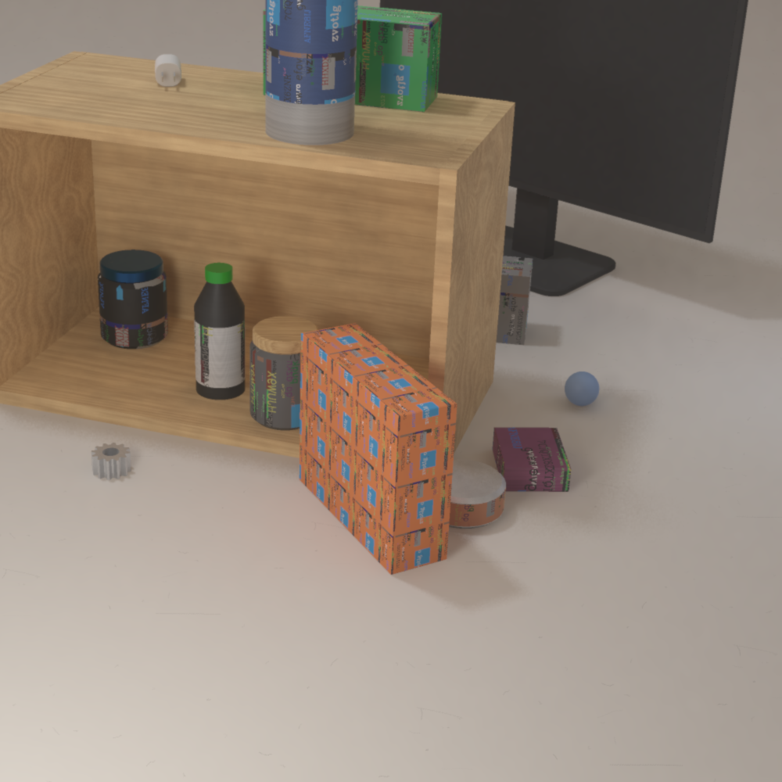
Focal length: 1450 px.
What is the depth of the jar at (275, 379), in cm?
154.0
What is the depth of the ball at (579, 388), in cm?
161.6
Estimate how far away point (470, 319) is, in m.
1.526
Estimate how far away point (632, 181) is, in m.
1.907
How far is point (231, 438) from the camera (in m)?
1.552
